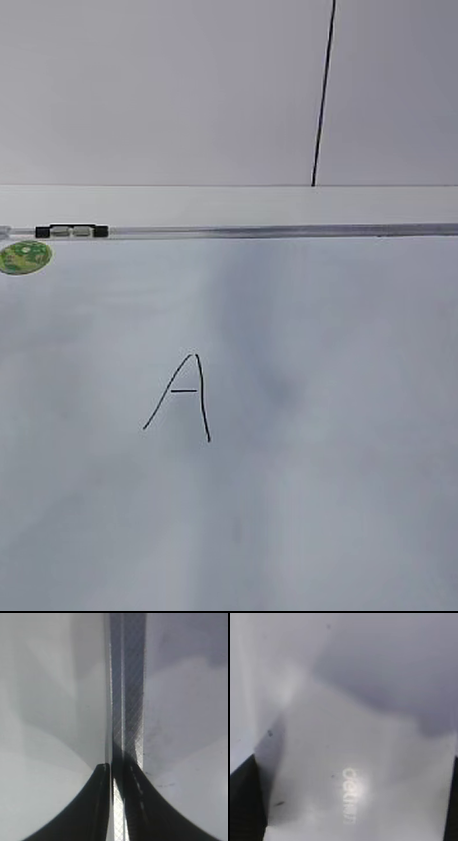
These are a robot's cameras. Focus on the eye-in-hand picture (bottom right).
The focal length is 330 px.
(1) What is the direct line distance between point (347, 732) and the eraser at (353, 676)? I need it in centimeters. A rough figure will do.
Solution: 2 cm
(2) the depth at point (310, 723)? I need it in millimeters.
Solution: 97 mm
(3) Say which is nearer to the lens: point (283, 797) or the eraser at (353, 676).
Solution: the eraser at (353, 676)
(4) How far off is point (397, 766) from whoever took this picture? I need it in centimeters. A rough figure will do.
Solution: 10 cm
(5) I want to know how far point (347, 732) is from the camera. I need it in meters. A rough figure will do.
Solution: 0.10 m
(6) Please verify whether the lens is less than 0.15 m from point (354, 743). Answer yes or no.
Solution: yes
